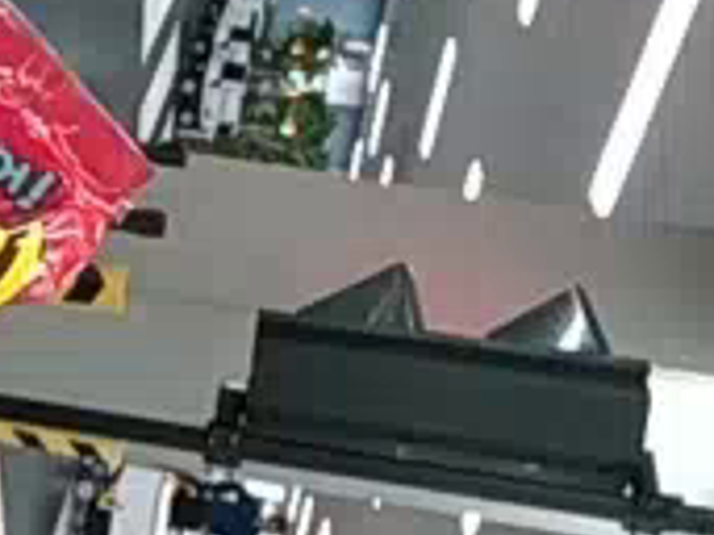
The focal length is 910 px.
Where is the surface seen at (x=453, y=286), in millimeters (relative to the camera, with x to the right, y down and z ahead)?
(257, 54, 2705)

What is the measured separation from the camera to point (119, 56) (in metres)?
5.975

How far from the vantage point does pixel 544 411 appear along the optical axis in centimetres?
174.9

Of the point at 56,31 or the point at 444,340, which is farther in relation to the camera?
the point at 56,31

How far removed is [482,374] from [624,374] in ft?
0.813

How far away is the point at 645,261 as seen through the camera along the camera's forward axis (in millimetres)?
2994

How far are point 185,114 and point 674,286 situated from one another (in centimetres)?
708.5

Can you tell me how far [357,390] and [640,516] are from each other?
53.1 centimetres

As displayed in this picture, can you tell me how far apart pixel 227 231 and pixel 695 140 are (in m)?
1.929

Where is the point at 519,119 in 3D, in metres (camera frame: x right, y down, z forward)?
(1.003, -0.957, 6.181)

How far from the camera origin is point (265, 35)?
12.991 m

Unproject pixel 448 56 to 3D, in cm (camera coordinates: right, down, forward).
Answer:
(81.3, -199.5, 892.1)

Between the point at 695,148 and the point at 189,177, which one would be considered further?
the point at 695,148

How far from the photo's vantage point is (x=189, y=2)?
9.386 metres

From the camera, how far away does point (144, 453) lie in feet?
8.939

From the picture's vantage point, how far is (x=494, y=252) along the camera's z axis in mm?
2883

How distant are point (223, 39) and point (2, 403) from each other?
892.1cm

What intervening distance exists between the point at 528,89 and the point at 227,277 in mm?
3987

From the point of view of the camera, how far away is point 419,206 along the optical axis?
9.981 feet

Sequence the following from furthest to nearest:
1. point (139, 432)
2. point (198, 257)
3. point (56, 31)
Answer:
1. point (56, 31)
2. point (198, 257)
3. point (139, 432)

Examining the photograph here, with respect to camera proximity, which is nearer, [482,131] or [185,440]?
[185,440]

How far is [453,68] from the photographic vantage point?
28.104ft

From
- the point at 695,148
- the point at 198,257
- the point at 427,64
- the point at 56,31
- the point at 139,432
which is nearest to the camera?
the point at 139,432
